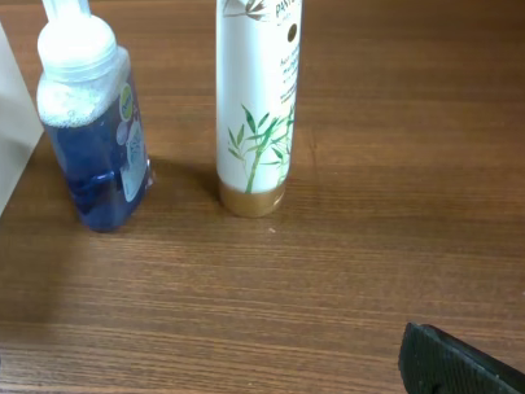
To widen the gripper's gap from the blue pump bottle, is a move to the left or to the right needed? right
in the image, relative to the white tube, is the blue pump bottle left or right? left
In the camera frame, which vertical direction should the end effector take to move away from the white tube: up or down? down
